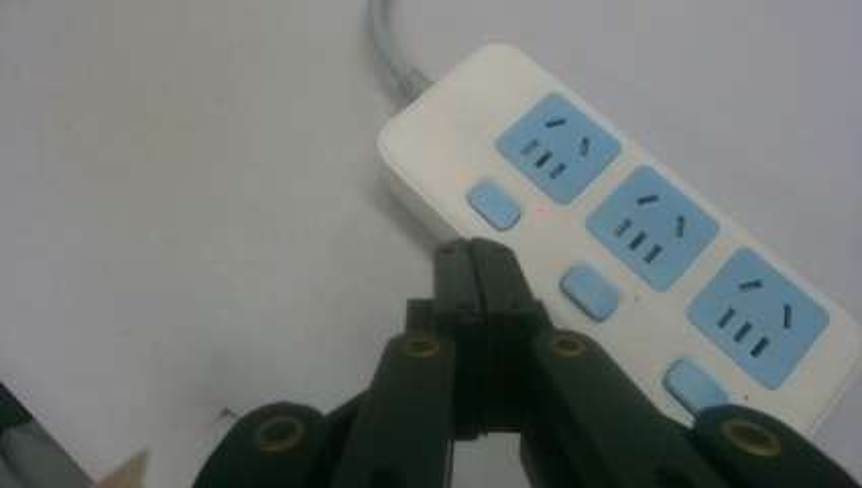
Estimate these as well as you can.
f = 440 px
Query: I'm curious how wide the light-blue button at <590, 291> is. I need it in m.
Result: 0.012m
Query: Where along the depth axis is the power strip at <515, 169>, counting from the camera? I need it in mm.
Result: 155mm
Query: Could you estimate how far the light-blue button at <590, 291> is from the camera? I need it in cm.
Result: 14.1cm
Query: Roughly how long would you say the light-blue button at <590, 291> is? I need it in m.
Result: 0.017m
